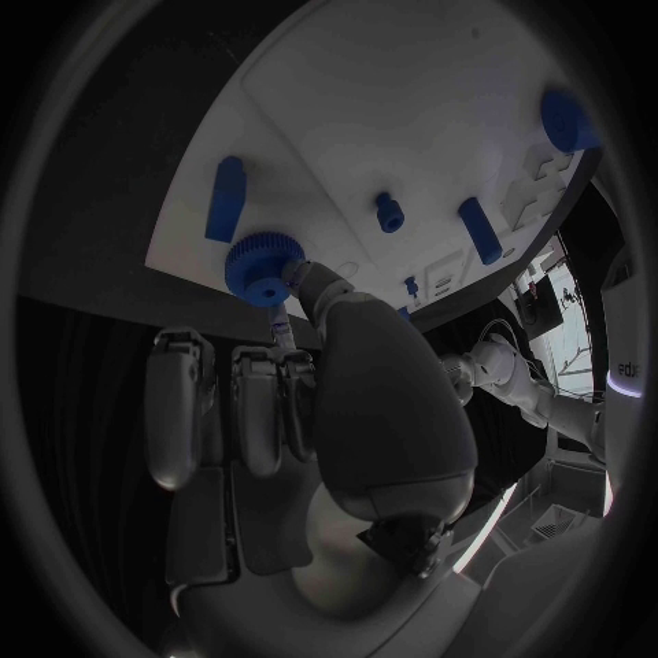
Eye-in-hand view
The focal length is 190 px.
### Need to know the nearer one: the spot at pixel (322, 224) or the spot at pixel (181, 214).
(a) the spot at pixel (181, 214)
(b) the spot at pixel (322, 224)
a

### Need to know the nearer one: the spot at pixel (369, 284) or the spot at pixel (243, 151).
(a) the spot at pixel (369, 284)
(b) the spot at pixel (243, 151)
b

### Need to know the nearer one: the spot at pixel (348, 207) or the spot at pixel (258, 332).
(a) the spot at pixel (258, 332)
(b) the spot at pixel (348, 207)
b

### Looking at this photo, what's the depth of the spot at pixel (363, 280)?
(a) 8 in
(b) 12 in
a

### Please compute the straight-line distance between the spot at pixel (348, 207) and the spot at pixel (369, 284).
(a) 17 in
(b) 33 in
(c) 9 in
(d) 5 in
d

